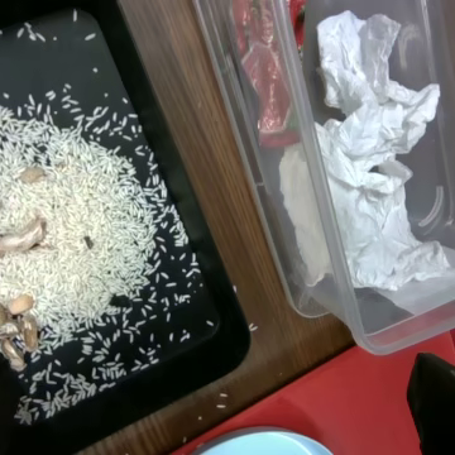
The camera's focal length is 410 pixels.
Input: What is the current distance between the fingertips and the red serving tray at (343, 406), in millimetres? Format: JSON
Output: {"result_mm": 322}
